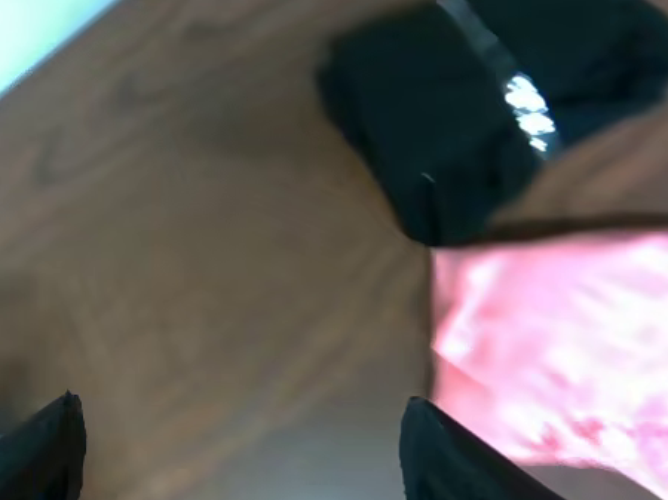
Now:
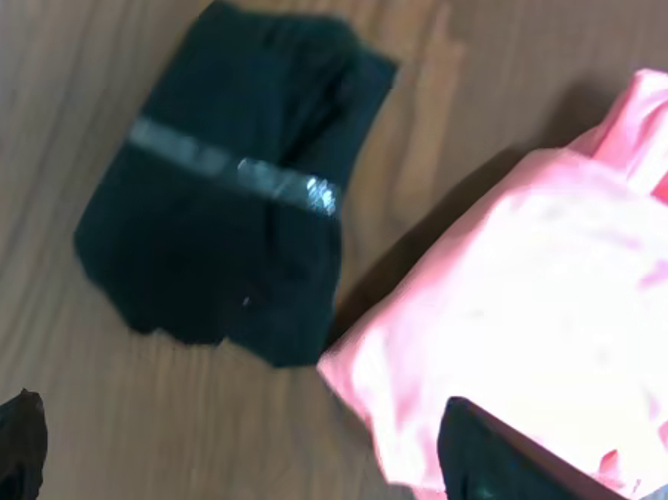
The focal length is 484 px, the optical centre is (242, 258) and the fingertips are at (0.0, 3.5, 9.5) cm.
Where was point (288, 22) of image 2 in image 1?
[643, 6]
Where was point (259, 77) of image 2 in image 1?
[587, 29]
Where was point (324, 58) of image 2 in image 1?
[647, 52]
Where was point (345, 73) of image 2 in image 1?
[650, 72]
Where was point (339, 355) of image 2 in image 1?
[464, 253]
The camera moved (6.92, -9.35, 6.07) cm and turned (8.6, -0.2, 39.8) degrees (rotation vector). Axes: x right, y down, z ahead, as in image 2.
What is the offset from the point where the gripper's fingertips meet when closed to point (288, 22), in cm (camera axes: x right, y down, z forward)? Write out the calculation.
Same point in image 1: (643, 6)
Lens distortion: small
Corrected for the turn = (643, 6) rotated by (-8.6, 0.2, -39.8) degrees = (400, -88)
Parallax in x = 400 - 288 = 112 px
Pixels from centre = 400 - 242 = 158 px
Depth = (focal length * move right - pixels from centre * move ahead) / parallax = (484 * 6.92 - 158 * 6.07) / 112 = (3349.28 - 959.06) / 112 = 2390.22 / 112 = 21.3 cm
Right of the camera = (x - centre x) * depth / focal length = (288 - 242) * 21.3 / 484 = 2.0 cm
Down from the camera = (y - centre y) * depth / focal length = (22 - 258) * 21.3 / 484 = -10.4 cm
From the fingertips = (right, down, depth) - fingertips = (2.0, -10.4, 21.3) - (0.0, 3.5, 9.5) = (2.0, -13.9, 11.8) cm
Between the fingers? no
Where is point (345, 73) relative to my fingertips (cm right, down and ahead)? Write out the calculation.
Same point in image 1: (650, 72)
Lens distortion: small
Corrected for the turn = (650, 72) rotated by (-8.6, 0.2, -39.8) degrees = (446, -52)
Parallax in y = -52 - 73 = -125 px
Pixels from centre = -52 - 258 = -310 px
Depth = (focal length * move down - pixels from centre * move ahead) / parallax = (484 * (-9.35) - (-310) * 6.07) / (-125) = (-4525.4 - (-1881.7)) / (-125) = -2643.7 / (-125) = 21.1 cm
Right of the camera = (x - centre x) * depth / focal length = (345 - 242) * 21.1 / 484 = 4.5 cm
Down from the camera = (y - centre y) * depth / focal length = (73 - 258) * 21.1 / 484 = -8.1 cm
From the fingertips = (right, down, depth) - fingertips = (4.5, -8.1, 21.1) - (0.0, 3.5, 9.5) = (4.5, -11.6, 11.6) cm
Between the fingers? no
